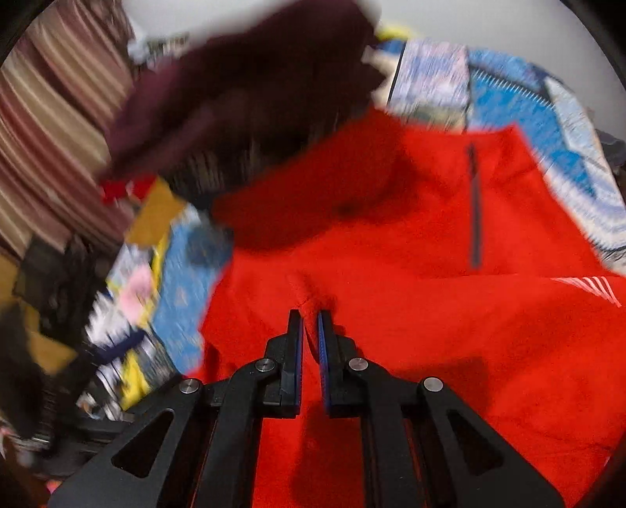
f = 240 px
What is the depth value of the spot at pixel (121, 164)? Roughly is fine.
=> approx. 0.16 metres
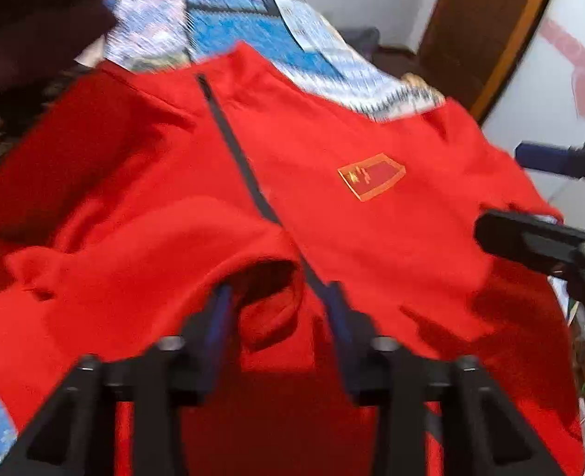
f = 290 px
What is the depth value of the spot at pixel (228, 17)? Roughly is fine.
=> approx. 0.43 metres
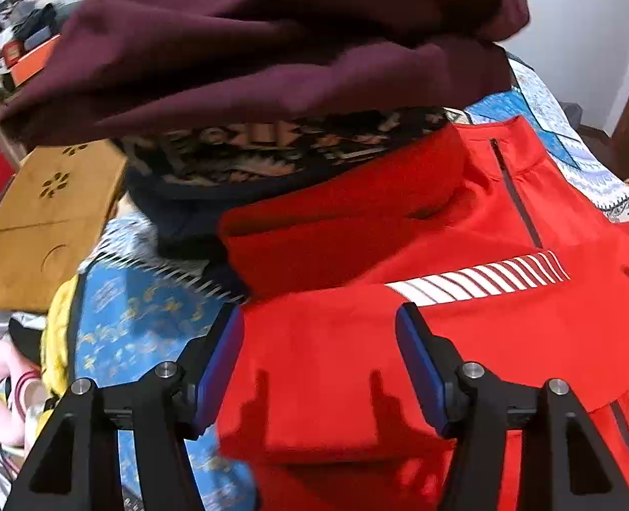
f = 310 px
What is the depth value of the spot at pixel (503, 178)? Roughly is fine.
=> approx. 0.28 metres
